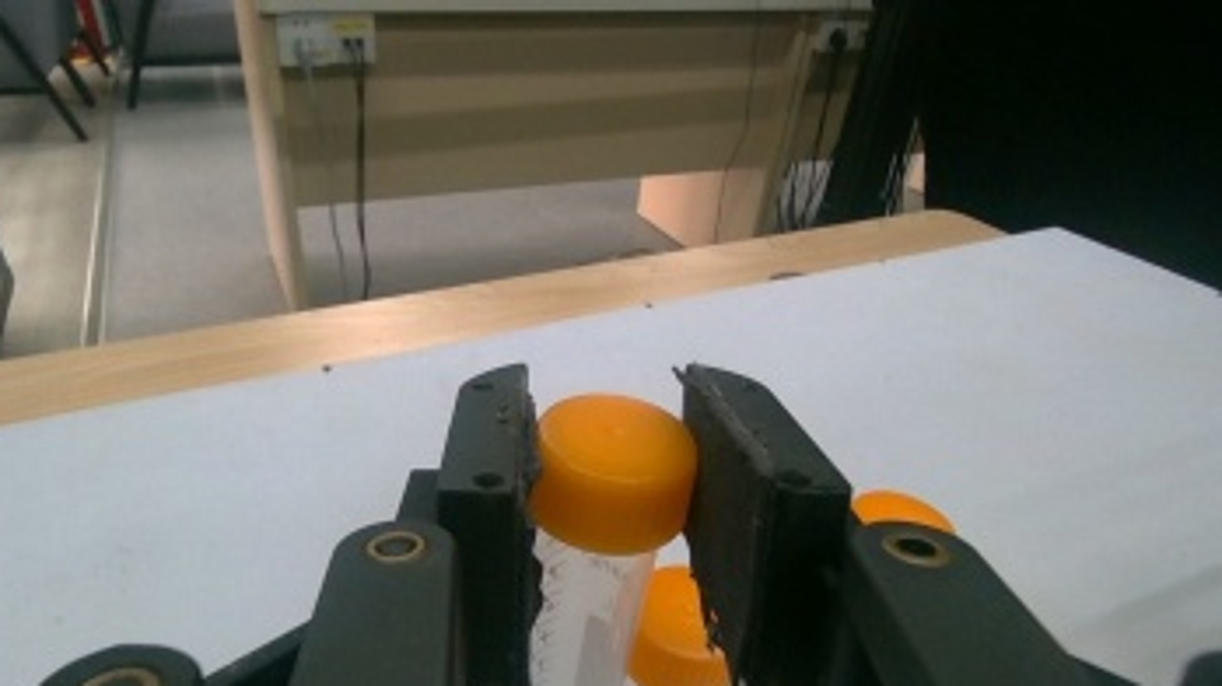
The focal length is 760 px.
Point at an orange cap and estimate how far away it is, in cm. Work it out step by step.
Position in the image: (614, 484)
Edges: (545, 465), (691, 484)
Size in pixels = sqrt((691 - 545)^2 + (484 - 465)^2) = 147 px
True size: about 1.8 cm
Depth = focal length * true size / size in pixels = 760 * 1.8 / 147 = 9.3 cm
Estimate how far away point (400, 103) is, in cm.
147.6
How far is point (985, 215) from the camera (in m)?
1.36
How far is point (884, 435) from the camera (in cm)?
37.2
